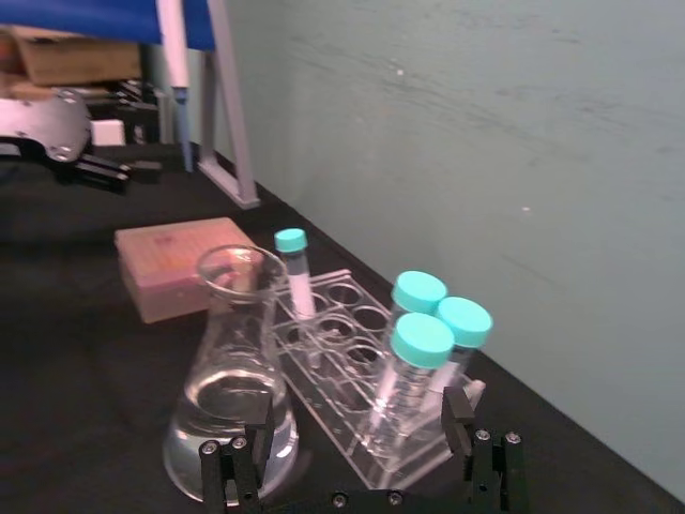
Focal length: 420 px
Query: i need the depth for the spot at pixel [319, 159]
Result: Close to 0.936 meters.
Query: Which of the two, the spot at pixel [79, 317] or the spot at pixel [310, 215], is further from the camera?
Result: The spot at pixel [310, 215], by depth.
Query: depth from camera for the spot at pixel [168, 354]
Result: About 0.340 meters.
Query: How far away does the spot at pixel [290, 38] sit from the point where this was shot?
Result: Depth: 0.929 meters.
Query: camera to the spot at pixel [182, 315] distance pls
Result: About 0.383 meters.
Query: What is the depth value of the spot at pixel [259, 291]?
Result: Somewhere near 0.209 meters.
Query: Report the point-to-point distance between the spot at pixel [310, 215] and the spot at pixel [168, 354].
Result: 0.690 meters
